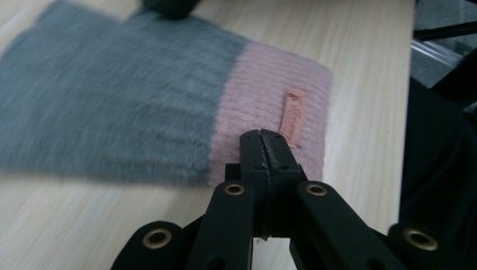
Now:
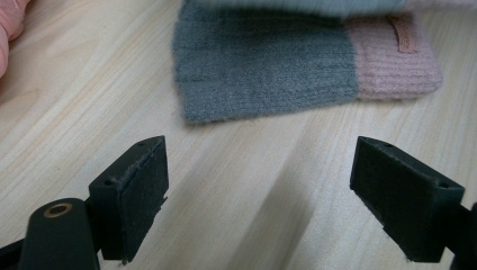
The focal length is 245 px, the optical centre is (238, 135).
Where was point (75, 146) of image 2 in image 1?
out of view
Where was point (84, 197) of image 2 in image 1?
out of view
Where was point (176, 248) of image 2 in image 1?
out of view
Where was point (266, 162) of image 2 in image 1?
hidden
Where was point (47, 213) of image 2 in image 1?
on the gripper
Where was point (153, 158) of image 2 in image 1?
on the gripper
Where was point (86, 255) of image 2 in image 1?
on the gripper
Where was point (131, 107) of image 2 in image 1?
out of view
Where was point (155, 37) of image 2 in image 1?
out of view
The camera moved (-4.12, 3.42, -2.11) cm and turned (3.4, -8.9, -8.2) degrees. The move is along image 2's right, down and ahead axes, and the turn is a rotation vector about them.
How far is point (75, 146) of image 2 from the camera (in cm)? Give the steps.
Match in image 1: out of view, so can't triangulate
Depth by eye ~ 12.0 cm
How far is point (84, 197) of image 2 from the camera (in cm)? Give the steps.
Match in image 1: out of view, so can't triangulate
Depth by eye ~ 11.2 cm
